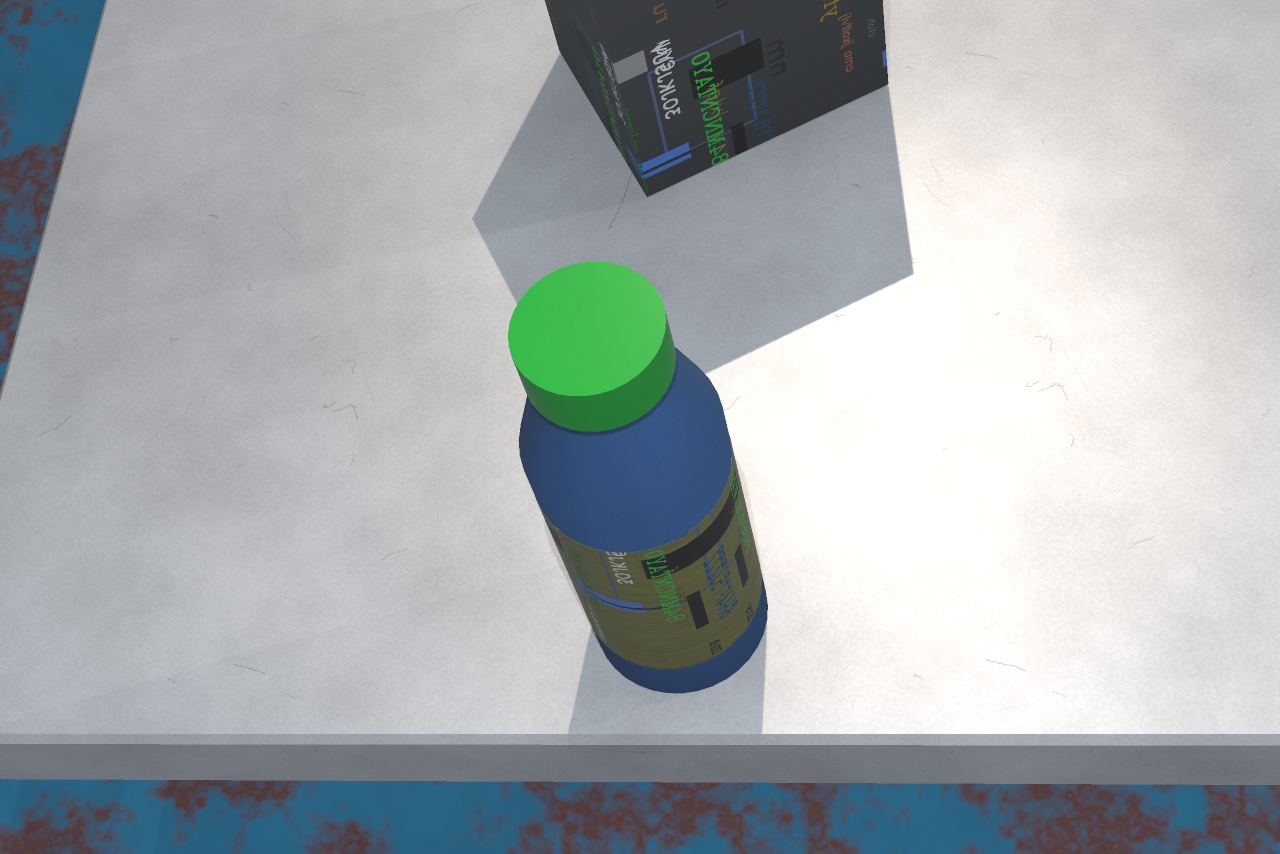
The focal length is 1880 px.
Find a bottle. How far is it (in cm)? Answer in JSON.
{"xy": [636, 479], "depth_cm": 36.6}
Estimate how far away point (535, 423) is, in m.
0.37
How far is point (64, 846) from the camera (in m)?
1.27
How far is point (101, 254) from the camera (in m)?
0.55
